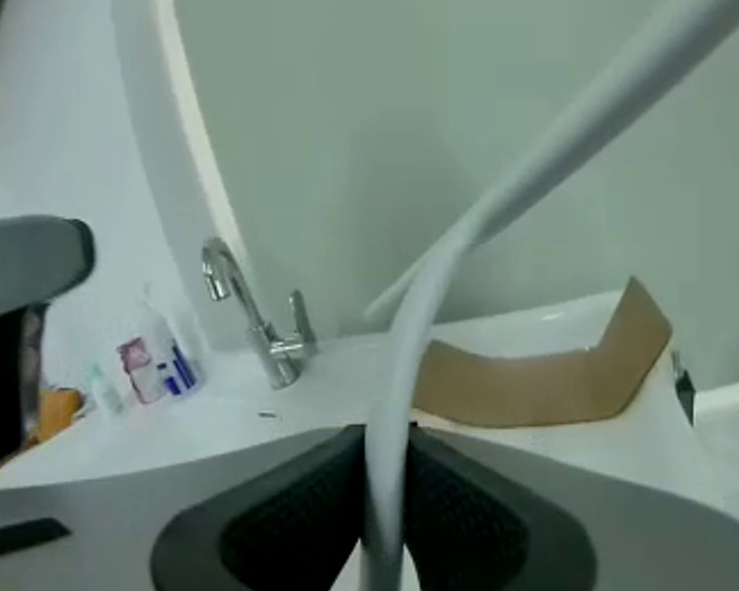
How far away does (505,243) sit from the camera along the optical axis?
590mm

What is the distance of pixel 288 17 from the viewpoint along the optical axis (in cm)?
56.0

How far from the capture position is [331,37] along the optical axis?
21.63 inches

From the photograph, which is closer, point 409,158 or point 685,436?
point 685,436

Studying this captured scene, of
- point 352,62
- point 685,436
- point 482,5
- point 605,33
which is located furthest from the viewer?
point 352,62

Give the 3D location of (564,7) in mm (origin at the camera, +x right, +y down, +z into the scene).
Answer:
(311, -449, 385)

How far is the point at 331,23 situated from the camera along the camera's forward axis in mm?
537

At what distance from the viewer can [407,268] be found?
68.2cm

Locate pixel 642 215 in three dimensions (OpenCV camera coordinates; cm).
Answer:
(45.7, -12.2, 47.1)

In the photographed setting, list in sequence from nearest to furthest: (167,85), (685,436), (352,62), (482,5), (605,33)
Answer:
1. (685,436)
2. (605,33)
3. (482,5)
4. (352,62)
5. (167,85)

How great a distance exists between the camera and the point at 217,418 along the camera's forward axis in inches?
21.36

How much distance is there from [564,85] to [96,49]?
1.013 meters

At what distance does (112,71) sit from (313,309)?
2.363 ft

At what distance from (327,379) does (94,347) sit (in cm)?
73.4

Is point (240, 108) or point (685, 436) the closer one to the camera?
point (685, 436)

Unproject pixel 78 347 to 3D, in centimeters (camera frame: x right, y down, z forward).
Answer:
(-80.5, 16.8, 81.2)

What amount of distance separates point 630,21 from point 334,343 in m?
0.742

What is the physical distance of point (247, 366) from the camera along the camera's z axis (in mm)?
676

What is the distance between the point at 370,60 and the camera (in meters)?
0.543

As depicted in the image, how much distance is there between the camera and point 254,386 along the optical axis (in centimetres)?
59.6

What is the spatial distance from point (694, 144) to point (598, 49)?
0.729 ft

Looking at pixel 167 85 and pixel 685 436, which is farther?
pixel 167 85

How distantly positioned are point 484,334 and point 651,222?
1.176 ft
